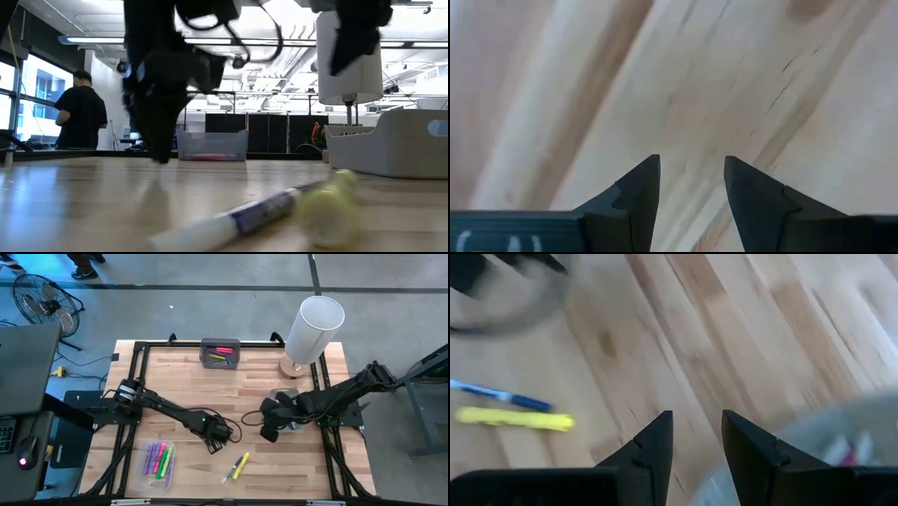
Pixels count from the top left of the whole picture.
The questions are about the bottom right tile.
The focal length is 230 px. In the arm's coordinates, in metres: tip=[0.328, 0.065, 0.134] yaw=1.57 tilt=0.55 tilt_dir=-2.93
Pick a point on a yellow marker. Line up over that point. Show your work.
Yellow marker: pixel (516, 419)
Spot straight below the gripper: (704, 421)
Offset right in the image ≈ -0.209 m
Offset up in the image ≈ 0.000 m
Image right, in the arm's axes = (cos(yaw), sin(yaw)) = (cos(1.57), sin(1.57)) = (0.001, 1.000)
Image up, in the arm's axes = (-sin(yaw), cos(yaw)) = (-1.000, 0.001)
Move = offset right · image right + offset up · image up = -0.209 · (0.001, 1.000) + 0.000 · (-1.000, 0.001) = (0.000, -0.209) m
Target = tip + move = (0.328, 0.065) + (0.000, -0.209) = (0.328, -0.144) m
Length of the move = √(0.000² + (-0.209)²) = 0.209 m
Lined up before the move (within 0.02 m)? 0.209 ≥ 0.02, so no
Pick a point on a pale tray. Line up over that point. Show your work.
Pale tray: pixel (842, 443)
Spot straight below the gripper: (704, 421)
Offset right in the image ≈ 0.140 m
Offset up in the image ≈ -0.023 m
Image right, in the arm's axes = (cos(yaw), sin(yaw)) = (cos(1.57), sin(1.57)) = (0.001, 1.000)
Image up, in the arm's axes = (-sin(yaw), cos(yaw)) = (-1.000, 0.001)
Move = offset right · image right + offset up · image up = 0.140 · (0.001, 1.000) + (-0.023) · (-1.000, 0.001) = (0.023, 0.140) m
Target = tip + move = (0.328, 0.065) + (0.023, 0.140) = (0.351, 0.205) m
Length of the move = √(0.023² + 0.140²) = 0.142 m
Lined up before the move (within 0.02 m)? 0.142 ≥ 0.02, so no
